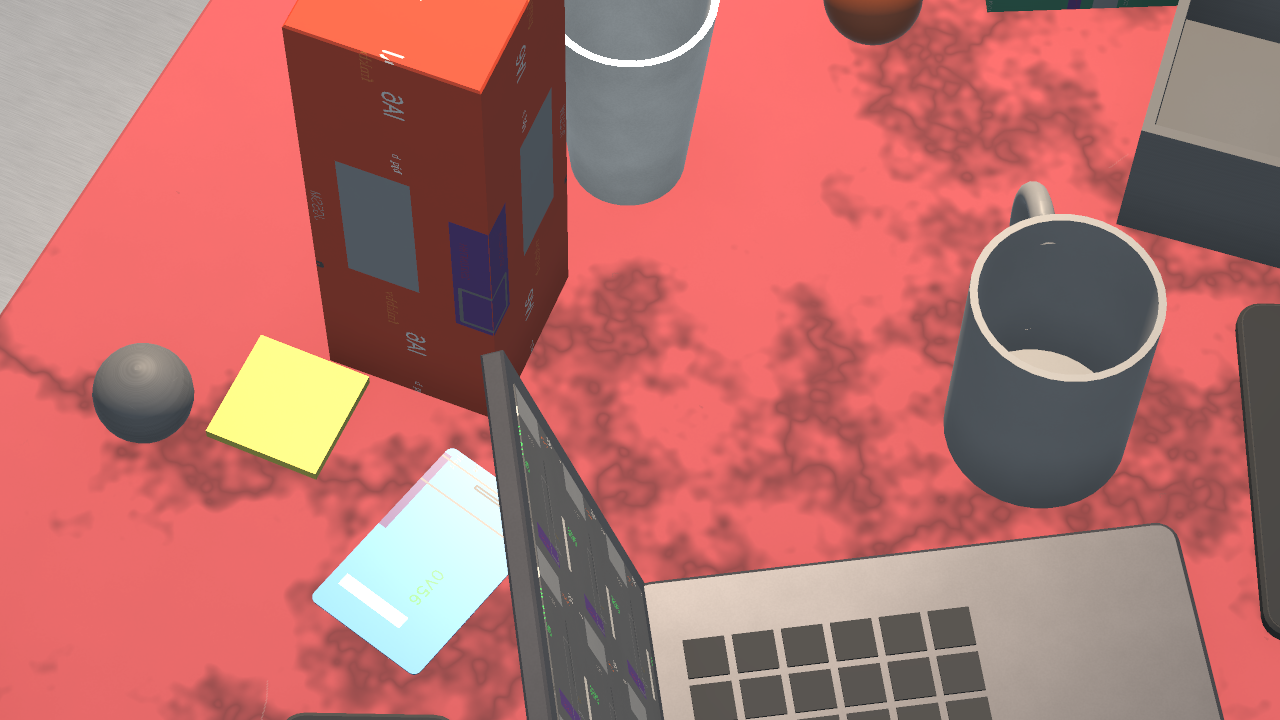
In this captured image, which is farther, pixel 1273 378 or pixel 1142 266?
pixel 1273 378

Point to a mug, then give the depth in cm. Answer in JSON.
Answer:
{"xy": [1054, 323], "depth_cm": 124.1}

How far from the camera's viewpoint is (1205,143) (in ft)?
4.048

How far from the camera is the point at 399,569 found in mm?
1210

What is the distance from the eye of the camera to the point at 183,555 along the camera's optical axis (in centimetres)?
121.3

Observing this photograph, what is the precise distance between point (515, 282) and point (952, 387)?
177mm

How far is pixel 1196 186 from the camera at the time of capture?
125.7 centimetres

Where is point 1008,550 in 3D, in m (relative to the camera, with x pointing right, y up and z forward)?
(0.143, -0.074, 1.206)

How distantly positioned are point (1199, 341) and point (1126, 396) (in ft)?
0.367

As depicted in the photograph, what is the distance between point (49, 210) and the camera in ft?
7.670

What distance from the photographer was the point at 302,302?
1.272m

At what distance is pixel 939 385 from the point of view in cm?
125.6

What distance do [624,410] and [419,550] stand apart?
0.102 m

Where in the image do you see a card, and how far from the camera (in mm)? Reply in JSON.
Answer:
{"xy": [423, 565], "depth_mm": 1211}

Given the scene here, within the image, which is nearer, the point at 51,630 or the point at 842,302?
the point at 51,630

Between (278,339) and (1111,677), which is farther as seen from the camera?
(278,339)

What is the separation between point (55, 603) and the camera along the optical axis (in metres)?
1.202

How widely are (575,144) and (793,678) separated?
0.245 metres

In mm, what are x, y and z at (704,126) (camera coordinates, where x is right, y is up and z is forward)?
(27, 99, 1318)
